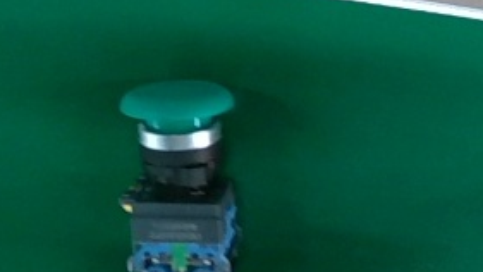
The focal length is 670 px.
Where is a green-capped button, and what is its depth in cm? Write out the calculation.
Position in the image: (174, 107)
Edges: (121, 107), (232, 107)
Size in pixels = 232 - 121 = 111 px
Actual size ≈ 4.0 cm
Depth = focal length · actual size / size in pixels = 670 · 4.0 / 111 = 24.1 cm
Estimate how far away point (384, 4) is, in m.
0.238
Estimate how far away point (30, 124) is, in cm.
25.4
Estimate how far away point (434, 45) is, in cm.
23.9
